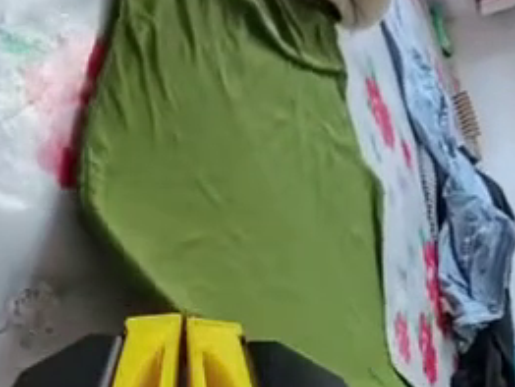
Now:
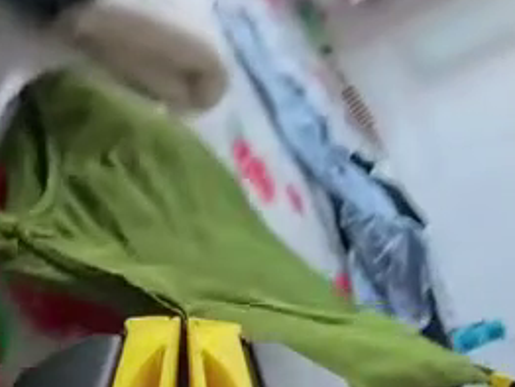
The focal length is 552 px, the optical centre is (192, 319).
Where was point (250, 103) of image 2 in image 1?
[383, 57]
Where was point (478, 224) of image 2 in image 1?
out of view
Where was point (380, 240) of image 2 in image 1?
[475, 222]
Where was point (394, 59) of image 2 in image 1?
[510, 76]
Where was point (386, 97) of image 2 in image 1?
[494, 112]
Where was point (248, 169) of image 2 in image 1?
[375, 108]
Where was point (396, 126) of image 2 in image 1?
[498, 142]
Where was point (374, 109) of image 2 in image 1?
[481, 120]
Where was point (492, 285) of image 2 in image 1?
out of view
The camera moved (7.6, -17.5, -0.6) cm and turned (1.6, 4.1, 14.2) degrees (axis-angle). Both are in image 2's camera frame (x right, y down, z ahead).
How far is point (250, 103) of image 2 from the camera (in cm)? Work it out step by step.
In image 1: (383, 57)
Lens distortion: too large to triangulate
Depth ≈ 126.7 cm
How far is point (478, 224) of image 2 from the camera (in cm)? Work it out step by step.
In image 1: out of view, so can't triangulate
Depth ≈ 214.6 cm
